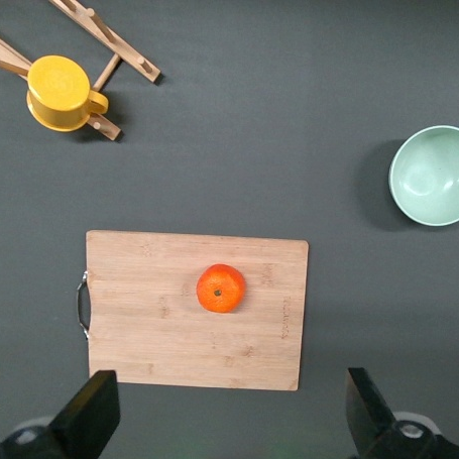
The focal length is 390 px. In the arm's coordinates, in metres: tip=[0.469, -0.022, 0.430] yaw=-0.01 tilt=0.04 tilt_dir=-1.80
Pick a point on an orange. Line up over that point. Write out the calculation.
Orange: pixel (220, 284)
Going straight down, the gripper lands at: (253, 253)
Gap right in the picture ≈ -0.045 m
Gap up in the picture ≈ -0.036 m
Picture right, in the arm's axes = (cos(yaw), sin(yaw)) = (cos(-0.01), sin(-0.01)) = (1.000, -0.010)
Picture up, in the arm's axes = (-sin(yaw), cos(yaw)) = (0.010, 1.000)
Move = gap right × picture right + gap up × picture up = -0.045 × (1.000, -0.010) + (-0.036) × (0.010, 1.000) = (-0.045, -0.036) m
New position = tip + move = (0.469, -0.022) + (-0.045, -0.036) = (0.424, -0.058) m
Length of the move = √((-0.045)² + (-0.036)²) = 0.058 m
Lined up before the move (within 0.02 m)? 0.058 ≥ 0.02, so no
